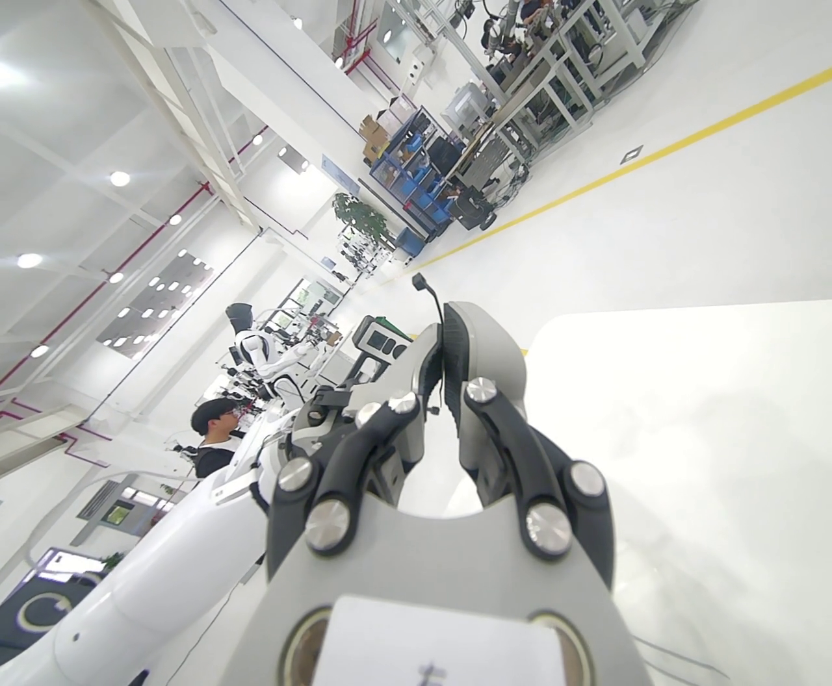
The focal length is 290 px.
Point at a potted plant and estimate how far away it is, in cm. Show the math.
Position in the image: (356, 215)
Endpoints: (332, 201), (390, 234)
Apparent span = sqrt((390 - 332)^2 + (234 - 201)^2) = 67 px
Actual span: about 120.0 cm
Depth = focal length * actual span / apparent span = 290 * 120.0 / 67 = 519.4 cm
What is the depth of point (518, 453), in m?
0.07
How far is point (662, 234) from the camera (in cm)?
137.7
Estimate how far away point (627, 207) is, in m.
1.70
